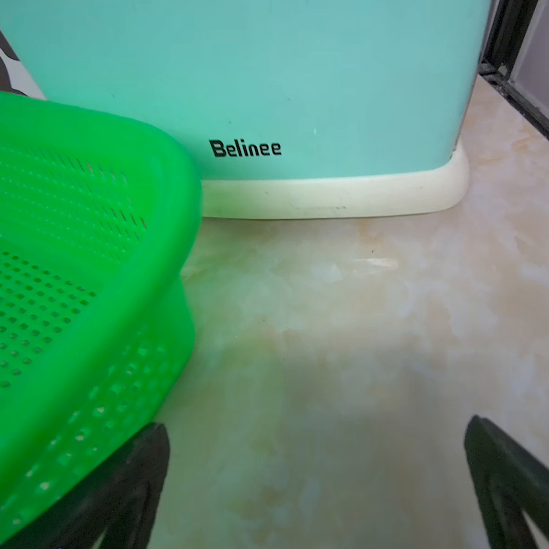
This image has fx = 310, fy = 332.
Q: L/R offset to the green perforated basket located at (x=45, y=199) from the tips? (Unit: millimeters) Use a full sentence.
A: With respect to the gripper tips, the lateral displacement of the green perforated basket located at (x=45, y=199) is 166 millimeters to the left.
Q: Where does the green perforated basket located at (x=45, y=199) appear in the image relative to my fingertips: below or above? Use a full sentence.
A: The green perforated basket located at (x=45, y=199) appears above the fingertips in the image.
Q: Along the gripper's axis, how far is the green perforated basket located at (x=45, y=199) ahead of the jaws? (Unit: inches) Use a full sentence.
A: Along the tool axis, the green perforated basket located at (x=45, y=199) sits beyond the tool tip by 4.7 inches.
